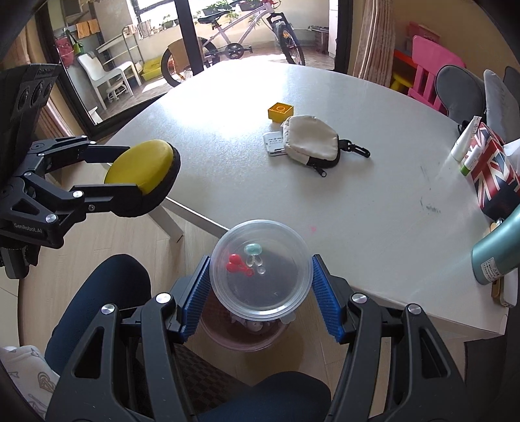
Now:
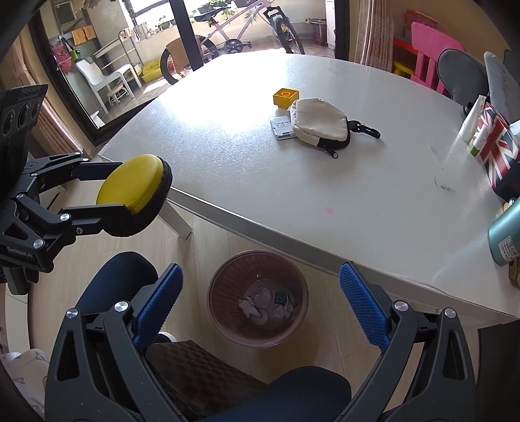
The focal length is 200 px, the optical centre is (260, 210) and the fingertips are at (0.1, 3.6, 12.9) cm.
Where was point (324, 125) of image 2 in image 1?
[314, 144]
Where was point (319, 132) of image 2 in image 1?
[309, 151]
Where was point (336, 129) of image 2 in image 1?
[326, 148]
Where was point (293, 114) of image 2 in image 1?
[286, 131]
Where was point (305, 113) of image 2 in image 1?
[296, 131]
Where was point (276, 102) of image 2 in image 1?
[270, 116]
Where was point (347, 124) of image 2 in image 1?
[337, 143]
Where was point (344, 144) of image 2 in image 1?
[333, 163]
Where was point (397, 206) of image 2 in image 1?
[380, 226]
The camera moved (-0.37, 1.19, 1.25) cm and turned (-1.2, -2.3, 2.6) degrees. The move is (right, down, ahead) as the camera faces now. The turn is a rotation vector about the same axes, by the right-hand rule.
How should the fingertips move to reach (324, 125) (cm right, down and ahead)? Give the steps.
Same point in image 1: (314, 144)
Lens distortion: too large to triangulate
Estimated depth ≈ 22.3 cm
Right of the camera ≈ 8.0 cm
Down from the camera ≈ -10.5 cm
From the fingertips = (right, down, depth) - fingertips = (8.0, -10.5, 22.3) - (0.1, 3.6, 12.9) = (7.9, -14.1, 9.4) cm
Would closing now pinch that exact spot? no
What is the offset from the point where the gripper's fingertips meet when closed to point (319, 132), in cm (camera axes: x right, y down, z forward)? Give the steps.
Same point in image 1: (309, 151)
Lens distortion: too large to triangulate
Estimated depth ≈ 21.7 cm
Right of the camera ≈ 7.1 cm
Down from the camera ≈ -9.2 cm
From the fingertips = (right, down, depth) - fingertips = (7.1, -9.2, 21.7) - (0.1, 3.6, 12.9) = (7.0, -12.8, 8.8) cm
Would closing now pinch that exact spot? no
